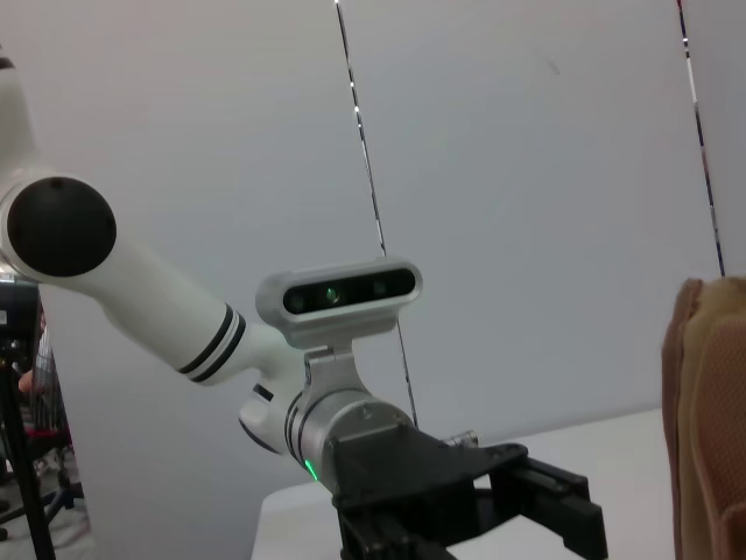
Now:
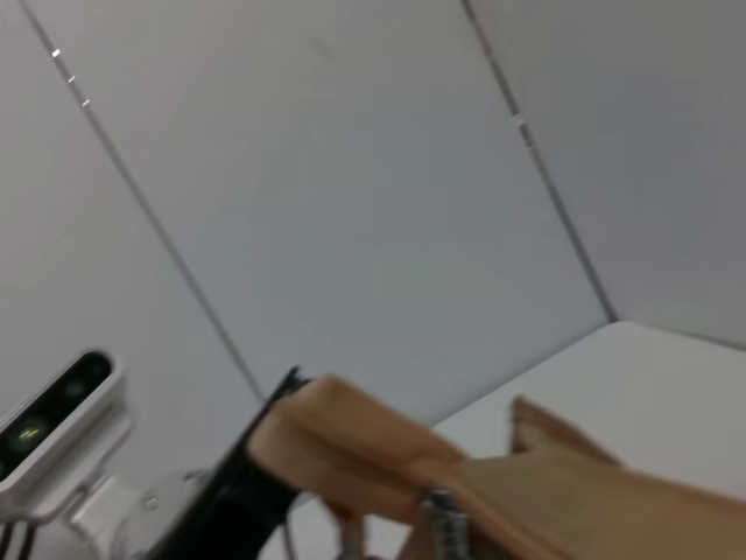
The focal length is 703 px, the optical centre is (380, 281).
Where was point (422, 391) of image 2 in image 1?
[549, 401]
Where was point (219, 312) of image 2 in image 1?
hidden
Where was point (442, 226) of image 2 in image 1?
[612, 256]
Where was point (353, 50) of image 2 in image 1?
[580, 82]
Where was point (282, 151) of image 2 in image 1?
[493, 148]
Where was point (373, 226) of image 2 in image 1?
[550, 237]
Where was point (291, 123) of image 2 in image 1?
[508, 127]
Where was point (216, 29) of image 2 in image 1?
[471, 34]
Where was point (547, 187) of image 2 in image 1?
[719, 251]
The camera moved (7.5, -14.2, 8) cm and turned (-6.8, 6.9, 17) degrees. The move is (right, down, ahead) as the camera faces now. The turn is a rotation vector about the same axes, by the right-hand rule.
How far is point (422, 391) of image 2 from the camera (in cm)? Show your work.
Match in image 1: (549, 401)
Lens distortion: small
Without the rotation = (549, 401) rotated by (6.8, -6.9, -17) degrees = (476, 275)
Shift in y = 275 − 391 = -116 px
Pixels from centre = 275 − 281 = -6 px
Depth = (focal length × move down − pixels from centre × move ahead) ÷ shift = (703 × (-14.2) − (-6) × 8) ÷ (-116) = (-9982.6 − (-48)) ÷ (-116) = -9934.6 ÷ (-116) = 85.6 cm
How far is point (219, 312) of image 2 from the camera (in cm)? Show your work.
Match in image 1: hidden, so can't triangulate
Depth by eye ≈ 79.3 cm
